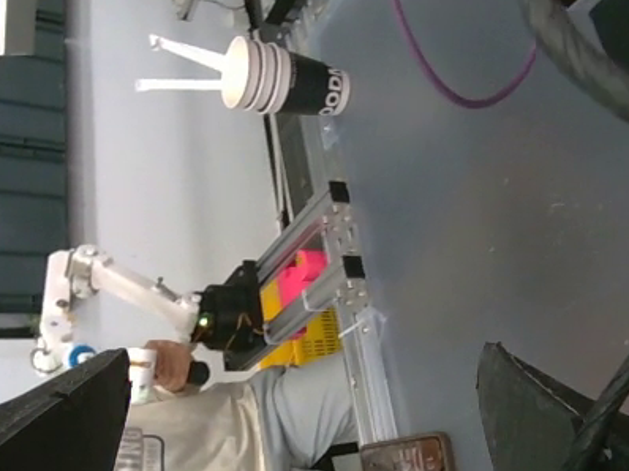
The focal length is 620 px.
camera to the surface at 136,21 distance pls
I'd say 2.662 m.
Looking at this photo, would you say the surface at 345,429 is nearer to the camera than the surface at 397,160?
No.
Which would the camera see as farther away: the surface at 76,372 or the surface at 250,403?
The surface at 250,403, it's more distant.
